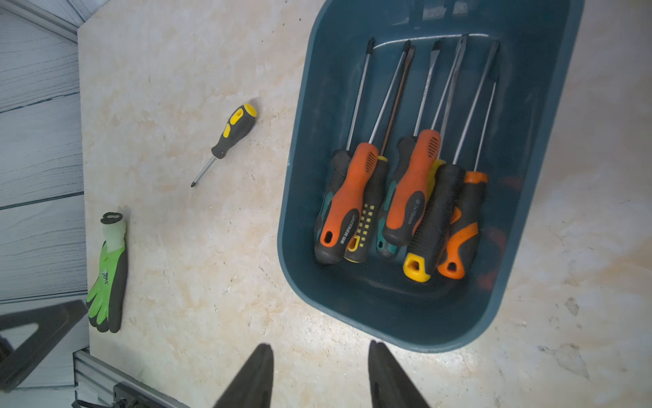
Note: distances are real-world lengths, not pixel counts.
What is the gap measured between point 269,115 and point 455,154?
21.4 centimetres

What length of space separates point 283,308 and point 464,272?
0.665ft

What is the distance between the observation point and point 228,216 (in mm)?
323

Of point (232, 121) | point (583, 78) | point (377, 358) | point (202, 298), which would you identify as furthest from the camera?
point (202, 298)

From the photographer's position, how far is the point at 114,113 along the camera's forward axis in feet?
1.48

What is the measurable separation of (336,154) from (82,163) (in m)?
0.69

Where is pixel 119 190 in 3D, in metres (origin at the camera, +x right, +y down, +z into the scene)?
(-0.400, -0.046, 0.451)

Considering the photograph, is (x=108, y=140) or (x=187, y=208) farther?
(x=108, y=140)

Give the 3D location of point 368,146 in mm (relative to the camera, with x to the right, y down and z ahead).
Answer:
(40, -55, 196)

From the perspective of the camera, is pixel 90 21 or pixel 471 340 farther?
pixel 90 21

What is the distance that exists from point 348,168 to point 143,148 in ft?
1.34

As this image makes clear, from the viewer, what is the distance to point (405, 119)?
0.21m

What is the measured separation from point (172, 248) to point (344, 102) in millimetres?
349

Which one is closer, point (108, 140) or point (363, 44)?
point (363, 44)

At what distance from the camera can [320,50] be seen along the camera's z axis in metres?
0.19

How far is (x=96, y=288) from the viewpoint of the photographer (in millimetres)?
471

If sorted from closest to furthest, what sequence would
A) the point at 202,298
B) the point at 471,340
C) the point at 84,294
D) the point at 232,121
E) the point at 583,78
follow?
the point at 471,340 < the point at 583,78 < the point at 232,121 < the point at 202,298 < the point at 84,294

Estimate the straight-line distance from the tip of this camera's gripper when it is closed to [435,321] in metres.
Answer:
0.12

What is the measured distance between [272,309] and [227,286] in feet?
0.27

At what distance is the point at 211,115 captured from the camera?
0.33 meters

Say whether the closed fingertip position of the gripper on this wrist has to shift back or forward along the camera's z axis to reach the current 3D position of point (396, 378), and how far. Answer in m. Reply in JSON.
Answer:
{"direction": "back", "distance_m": 0.025}

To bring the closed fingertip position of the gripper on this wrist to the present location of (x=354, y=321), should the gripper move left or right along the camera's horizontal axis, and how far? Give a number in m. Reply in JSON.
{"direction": "right", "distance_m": 0.025}

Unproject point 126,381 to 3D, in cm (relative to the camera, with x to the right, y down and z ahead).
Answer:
(-39.0, 30.7, 45.5)

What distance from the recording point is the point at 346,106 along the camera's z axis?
23.4cm

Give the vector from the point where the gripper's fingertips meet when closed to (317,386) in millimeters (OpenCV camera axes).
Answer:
(-5, 134, 170)

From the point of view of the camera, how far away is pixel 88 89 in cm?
49.8

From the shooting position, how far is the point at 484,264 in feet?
0.52
